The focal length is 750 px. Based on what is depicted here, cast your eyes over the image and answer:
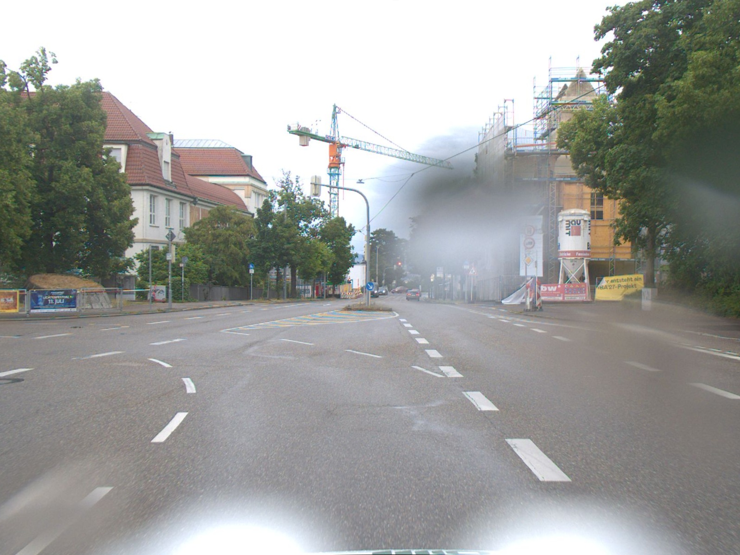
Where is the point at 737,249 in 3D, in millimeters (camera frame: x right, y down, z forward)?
(13713, -992, 27477)

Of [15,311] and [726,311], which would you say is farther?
[15,311]

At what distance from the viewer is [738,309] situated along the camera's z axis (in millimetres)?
26656

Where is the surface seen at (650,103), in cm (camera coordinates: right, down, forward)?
(1061, -628, 2792)

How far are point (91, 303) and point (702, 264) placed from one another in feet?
96.2

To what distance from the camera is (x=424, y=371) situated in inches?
477

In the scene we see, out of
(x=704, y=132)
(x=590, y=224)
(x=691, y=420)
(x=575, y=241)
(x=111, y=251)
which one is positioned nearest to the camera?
(x=691, y=420)

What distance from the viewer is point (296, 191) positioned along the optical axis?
3122 inches

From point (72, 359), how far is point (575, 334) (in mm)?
12816

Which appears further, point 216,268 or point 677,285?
point 216,268

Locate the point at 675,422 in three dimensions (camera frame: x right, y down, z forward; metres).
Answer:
(3.26, 1.48, 7.88)

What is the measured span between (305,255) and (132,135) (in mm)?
22108

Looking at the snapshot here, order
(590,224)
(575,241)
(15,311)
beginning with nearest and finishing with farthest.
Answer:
1. (15,311)
2. (575,241)
3. (590,224)

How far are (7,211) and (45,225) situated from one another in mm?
8365

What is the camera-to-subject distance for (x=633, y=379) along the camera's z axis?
1152cm

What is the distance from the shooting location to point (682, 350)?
15791 mm

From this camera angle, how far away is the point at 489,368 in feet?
41.2

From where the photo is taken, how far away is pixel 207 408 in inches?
344

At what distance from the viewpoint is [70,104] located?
136 feet

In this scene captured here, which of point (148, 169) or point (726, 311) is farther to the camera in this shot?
point (148, 169)

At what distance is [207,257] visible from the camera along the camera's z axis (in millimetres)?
61804

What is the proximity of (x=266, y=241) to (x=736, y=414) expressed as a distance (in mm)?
54285

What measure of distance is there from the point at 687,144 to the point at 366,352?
14.2m
